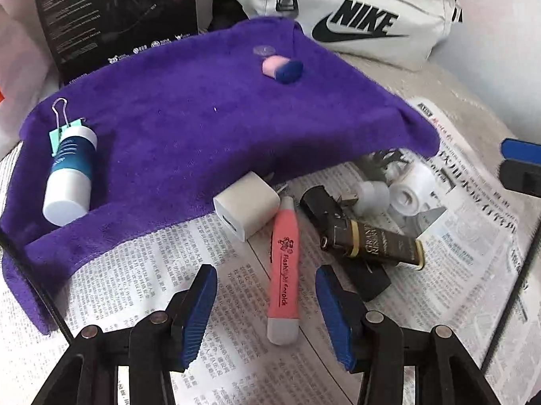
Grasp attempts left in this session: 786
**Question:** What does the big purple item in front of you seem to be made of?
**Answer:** It seems to be made of soft, fuzzy fabric.

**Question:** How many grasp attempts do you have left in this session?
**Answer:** 786 grasp attempts

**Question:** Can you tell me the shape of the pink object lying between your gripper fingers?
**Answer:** It is a long, slim tube.

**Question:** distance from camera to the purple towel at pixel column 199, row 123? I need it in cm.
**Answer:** 19.0 centimeters

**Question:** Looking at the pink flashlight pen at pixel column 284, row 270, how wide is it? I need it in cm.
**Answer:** 1.5 centimeters

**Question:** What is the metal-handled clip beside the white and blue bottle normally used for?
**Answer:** Holding papers together

